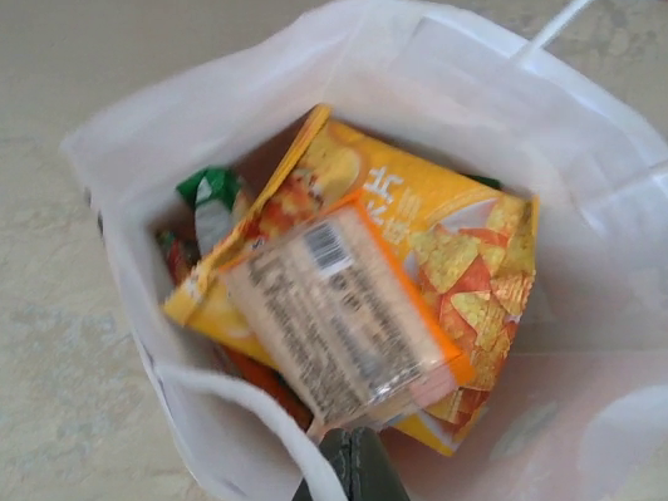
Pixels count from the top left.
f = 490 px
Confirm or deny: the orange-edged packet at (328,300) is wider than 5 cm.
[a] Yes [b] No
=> a
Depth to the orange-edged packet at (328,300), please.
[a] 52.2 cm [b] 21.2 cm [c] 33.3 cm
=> b
